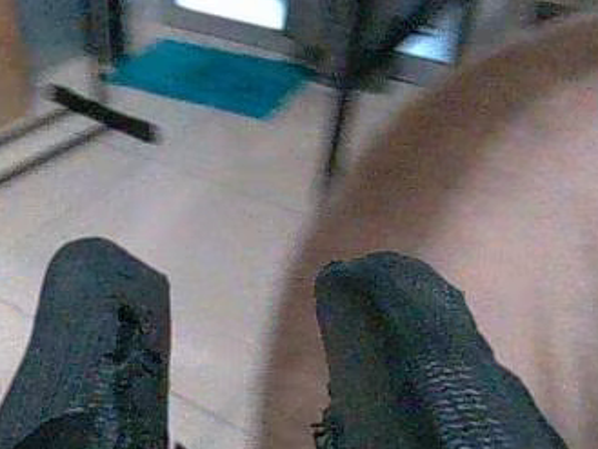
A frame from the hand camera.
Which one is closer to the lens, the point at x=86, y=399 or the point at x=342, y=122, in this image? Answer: The point at x=86, y=399.
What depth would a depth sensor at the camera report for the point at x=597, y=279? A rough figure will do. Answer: Approximately 524mm.
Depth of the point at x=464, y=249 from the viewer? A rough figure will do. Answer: Approximately 468mm.
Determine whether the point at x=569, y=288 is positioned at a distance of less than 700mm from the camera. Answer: Yes.
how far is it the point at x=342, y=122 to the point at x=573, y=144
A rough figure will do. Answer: Approximately 450mm.
